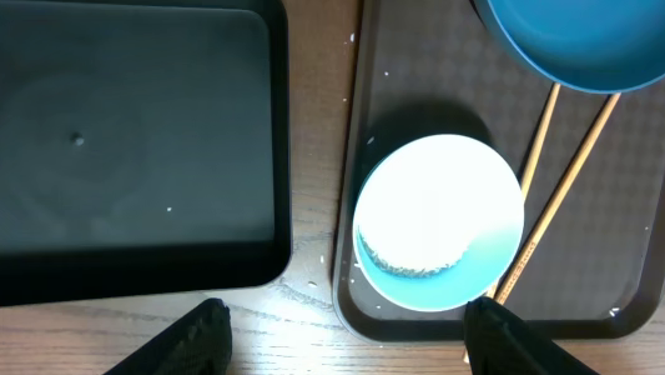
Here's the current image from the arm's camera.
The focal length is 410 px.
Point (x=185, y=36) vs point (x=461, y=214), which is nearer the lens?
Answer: Point (x=185, y=36)
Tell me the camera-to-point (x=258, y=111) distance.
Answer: 10.9 inches
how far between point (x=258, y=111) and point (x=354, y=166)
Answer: 3.1 inches
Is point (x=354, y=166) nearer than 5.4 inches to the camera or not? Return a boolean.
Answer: False
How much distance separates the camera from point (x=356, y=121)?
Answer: 11.3 inches
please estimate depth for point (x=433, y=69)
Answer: 11.5 inches
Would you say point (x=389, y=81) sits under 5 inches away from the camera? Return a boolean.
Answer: False
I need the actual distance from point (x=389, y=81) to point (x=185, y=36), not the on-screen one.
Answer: 5.5 inches
